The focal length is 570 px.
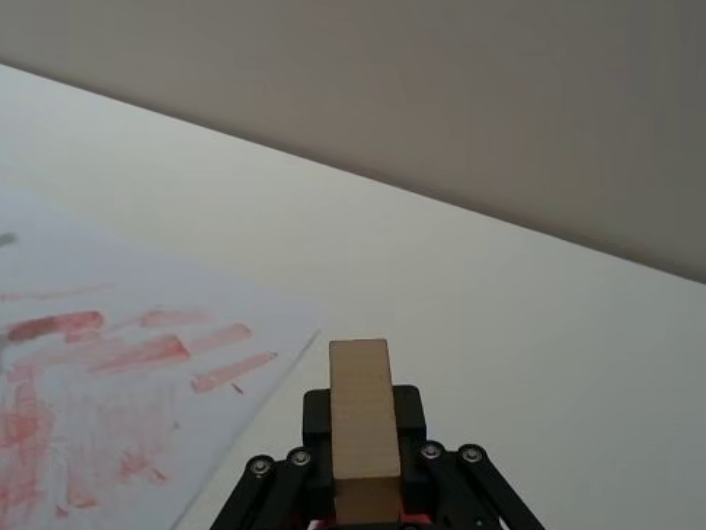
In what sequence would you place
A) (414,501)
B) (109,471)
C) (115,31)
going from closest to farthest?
(414,501), (109,471), (115,31)

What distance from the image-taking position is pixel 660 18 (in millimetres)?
316

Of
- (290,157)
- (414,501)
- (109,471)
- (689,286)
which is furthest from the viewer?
(290,157)

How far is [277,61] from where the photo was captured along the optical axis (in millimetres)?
420

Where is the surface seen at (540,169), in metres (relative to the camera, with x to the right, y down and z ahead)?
(0.125, -0.064, 0.380)

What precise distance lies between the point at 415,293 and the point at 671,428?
135 millimetres

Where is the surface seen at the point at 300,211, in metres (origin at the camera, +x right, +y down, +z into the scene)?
(-0.033, -0.034, 0.363)

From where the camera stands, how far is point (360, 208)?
36.9cm

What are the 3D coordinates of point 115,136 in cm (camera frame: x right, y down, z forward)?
(-17.9, -9.7, 42.7)

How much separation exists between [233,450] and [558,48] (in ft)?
0.95

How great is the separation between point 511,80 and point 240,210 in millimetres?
191

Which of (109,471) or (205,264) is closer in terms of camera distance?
(109,471)

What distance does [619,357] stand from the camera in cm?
28.6

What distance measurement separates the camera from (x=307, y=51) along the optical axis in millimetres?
407

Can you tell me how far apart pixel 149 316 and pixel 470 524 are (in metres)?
0.21

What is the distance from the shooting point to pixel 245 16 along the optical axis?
0.41 metres

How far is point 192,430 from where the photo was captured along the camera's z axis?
0.23 metres

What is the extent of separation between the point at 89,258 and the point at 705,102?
36.0 cm

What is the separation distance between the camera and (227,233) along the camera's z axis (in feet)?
1.12

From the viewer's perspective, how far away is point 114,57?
479mm

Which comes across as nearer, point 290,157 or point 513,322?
point 513,322

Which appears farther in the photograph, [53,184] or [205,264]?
[53,184]

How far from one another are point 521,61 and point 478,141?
59 mm
